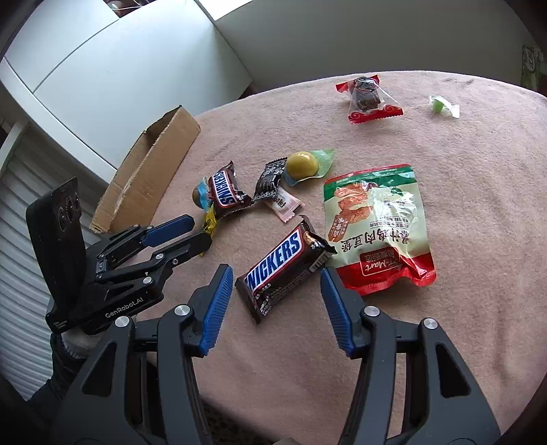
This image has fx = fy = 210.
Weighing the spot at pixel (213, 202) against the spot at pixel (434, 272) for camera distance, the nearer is the spot at pixel (434, 272).
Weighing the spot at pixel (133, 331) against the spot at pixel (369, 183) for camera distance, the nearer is the spot at pixel (133, 331).
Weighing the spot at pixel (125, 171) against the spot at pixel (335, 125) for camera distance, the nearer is the spot at pixel (335, 125).
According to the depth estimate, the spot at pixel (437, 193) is 12 centimeters from the camera.
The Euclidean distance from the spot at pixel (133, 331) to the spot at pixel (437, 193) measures 20 centimeters.
